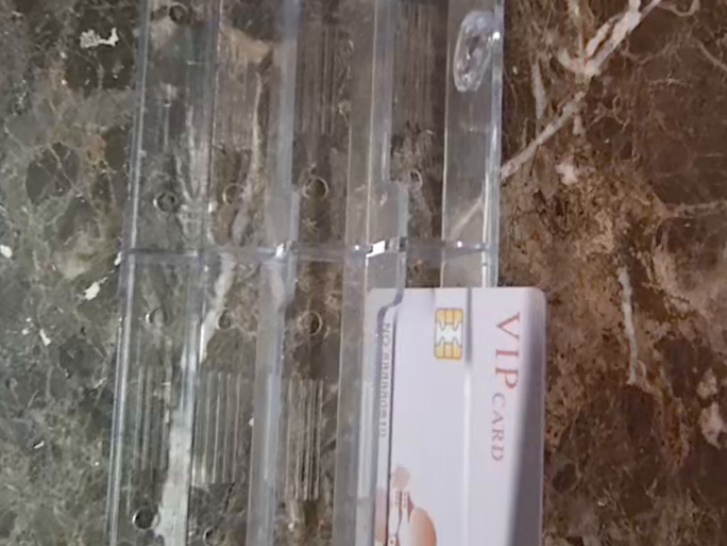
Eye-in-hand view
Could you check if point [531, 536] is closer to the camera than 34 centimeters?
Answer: Yep
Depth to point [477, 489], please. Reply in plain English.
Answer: The camera is 15.9 centimeters from point [477, 489].
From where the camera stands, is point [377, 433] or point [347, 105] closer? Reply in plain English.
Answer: Point [377, 433], by the look of it.
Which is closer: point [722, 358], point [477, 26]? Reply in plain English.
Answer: Point [477, 26] is closer.
